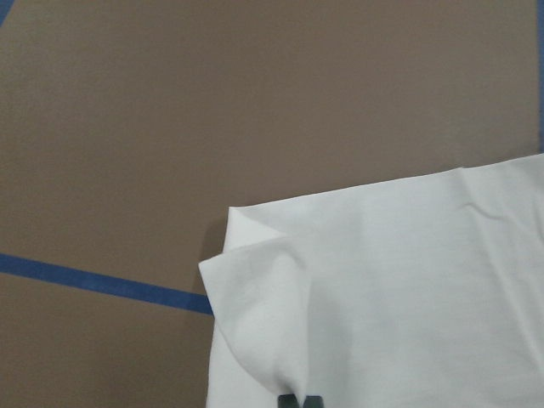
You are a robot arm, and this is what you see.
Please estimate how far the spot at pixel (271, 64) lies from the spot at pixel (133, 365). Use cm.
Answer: 21.2 cm
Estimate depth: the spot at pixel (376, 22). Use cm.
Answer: 30.5 cm
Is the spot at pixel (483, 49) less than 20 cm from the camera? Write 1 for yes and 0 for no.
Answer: 0
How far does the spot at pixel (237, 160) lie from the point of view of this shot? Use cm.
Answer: 25.6 cm
